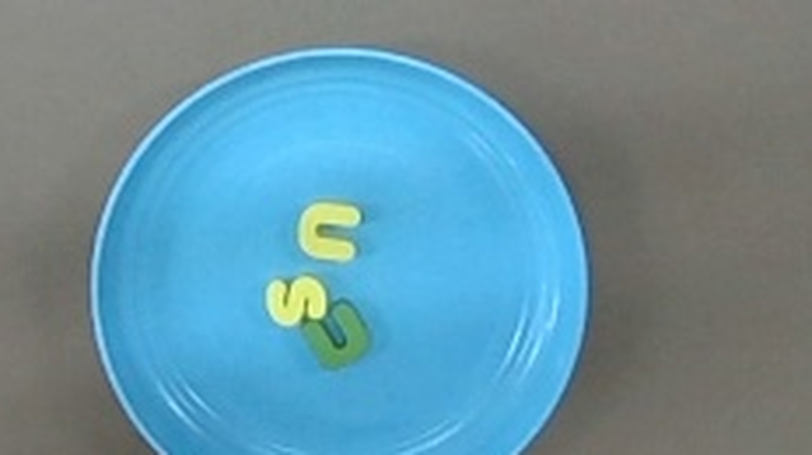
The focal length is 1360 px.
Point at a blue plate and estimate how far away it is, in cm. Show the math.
Location: (376, 411)
Endpoints: (92, 288), (586, 288)
Span in the image = 586 - 92 = 494 px
Actual span ~ 19.6 cm
Distance from the camera = focal length * actual span / span in the image = 1360 * 19.6 / 494 = 54.0 cm
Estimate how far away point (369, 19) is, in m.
0.55
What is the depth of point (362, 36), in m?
0.55
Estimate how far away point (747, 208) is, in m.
0.55
